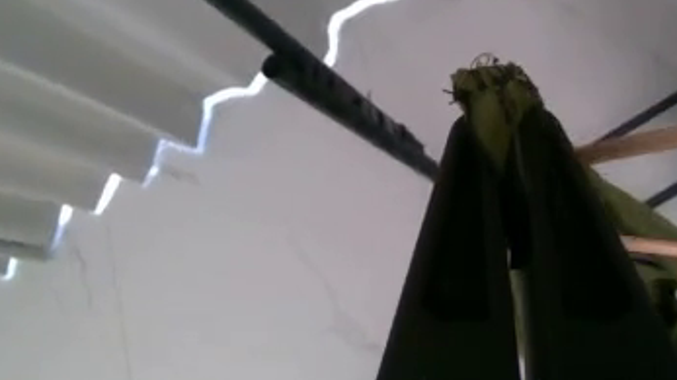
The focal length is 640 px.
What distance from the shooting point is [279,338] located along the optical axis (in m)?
1.36

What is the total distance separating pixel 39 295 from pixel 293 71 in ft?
4.77

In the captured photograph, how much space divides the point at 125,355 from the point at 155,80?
629mm

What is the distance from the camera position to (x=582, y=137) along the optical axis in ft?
3.66

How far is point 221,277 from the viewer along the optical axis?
148.1 centimetres

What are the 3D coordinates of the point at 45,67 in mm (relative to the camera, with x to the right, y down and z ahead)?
(-558, -242, 1315)

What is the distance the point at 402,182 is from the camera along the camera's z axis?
1.30 m

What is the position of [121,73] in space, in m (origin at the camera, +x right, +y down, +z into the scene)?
(-0.452, -0.252, 1.421)

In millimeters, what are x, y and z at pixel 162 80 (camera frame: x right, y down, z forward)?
(-387, -249, 1493)

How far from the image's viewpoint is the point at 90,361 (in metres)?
1.62

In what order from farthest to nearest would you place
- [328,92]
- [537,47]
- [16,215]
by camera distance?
[16,215] > [537,47] > [328,92]

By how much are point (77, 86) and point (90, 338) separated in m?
0.62

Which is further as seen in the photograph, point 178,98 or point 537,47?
point 178,98

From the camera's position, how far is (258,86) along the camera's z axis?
1.57 m

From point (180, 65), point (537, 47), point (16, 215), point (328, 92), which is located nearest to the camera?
point (328, 92)

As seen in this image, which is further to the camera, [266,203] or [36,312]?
[36,312]

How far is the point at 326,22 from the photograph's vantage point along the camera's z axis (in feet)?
4.82

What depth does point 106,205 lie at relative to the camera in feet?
5.70

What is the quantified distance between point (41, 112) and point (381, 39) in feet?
2.38

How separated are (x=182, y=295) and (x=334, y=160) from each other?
0.47 m

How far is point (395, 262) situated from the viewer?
1265mm

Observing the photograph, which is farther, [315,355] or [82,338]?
[82,338]

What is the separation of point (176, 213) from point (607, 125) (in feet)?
3.34
